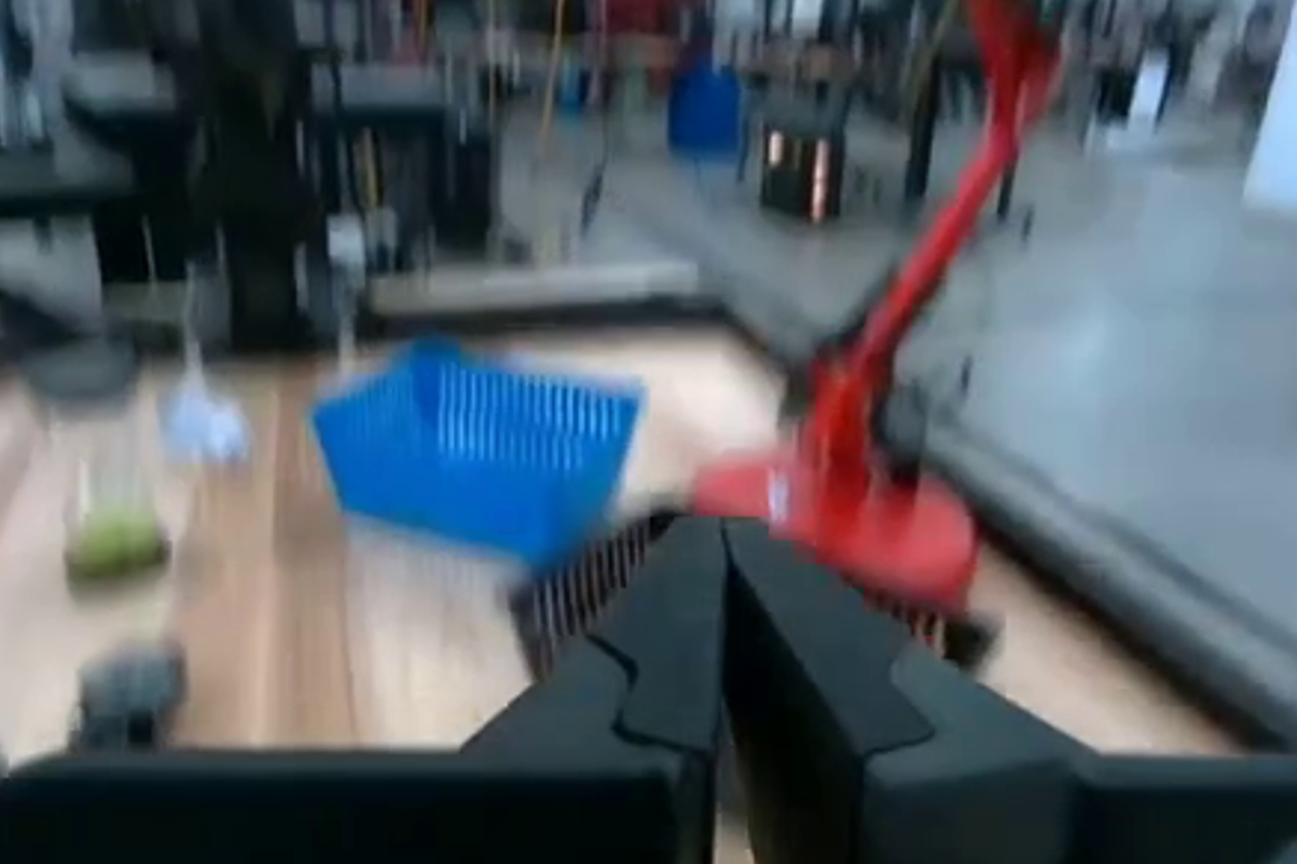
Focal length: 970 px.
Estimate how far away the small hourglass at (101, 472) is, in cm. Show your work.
True span ≈ 10.6 cm
Opposite edges: (76, 349), (123, 576)
Span in pixels = sqrt((123 - 76)^2 + (576 - 349)^2) = 232 px
Depth = focal length * true span / span in pixels = 970 * 10.6 / 232 = 44.3 cm
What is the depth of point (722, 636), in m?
0.078
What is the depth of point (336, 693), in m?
0.382
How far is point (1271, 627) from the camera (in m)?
1.960
